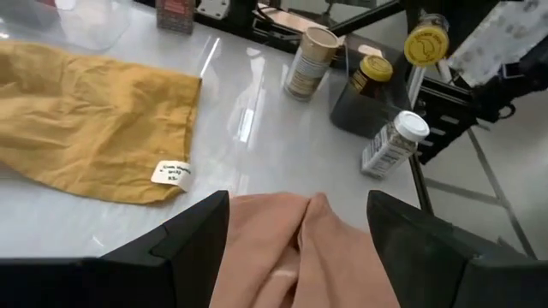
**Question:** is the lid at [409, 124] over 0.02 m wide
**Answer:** Yes.

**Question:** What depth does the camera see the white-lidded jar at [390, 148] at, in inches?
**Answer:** ~14.9 in.

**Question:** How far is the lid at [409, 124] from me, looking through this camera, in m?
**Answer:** ~0.360 m.

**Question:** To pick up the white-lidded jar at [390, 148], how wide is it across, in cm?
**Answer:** ~5.2 cm.

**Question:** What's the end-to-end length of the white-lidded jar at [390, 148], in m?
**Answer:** ~0.111 m.

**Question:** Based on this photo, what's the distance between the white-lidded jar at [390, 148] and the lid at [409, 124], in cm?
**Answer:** ~4.0 cm.

